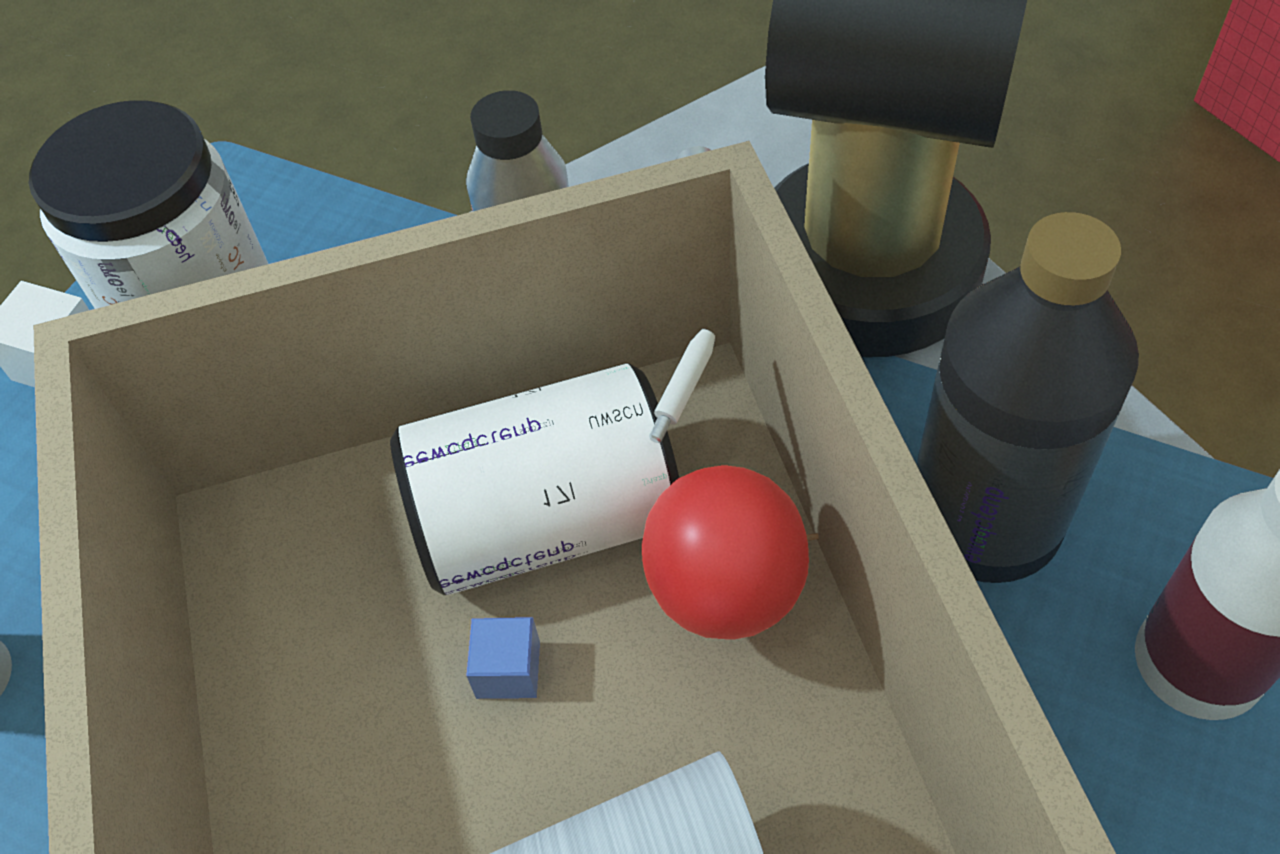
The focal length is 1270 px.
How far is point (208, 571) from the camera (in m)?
0.568
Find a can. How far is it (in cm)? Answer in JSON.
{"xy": [532, 477], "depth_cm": 50.4}
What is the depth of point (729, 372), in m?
0.613
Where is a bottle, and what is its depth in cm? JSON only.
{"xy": [1028, 398], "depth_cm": 44.3}
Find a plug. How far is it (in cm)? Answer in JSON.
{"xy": [682, 384], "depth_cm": 51.1}
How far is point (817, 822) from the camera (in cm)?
48.9
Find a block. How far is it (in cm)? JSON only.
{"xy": [503, 658], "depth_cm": 50.8}
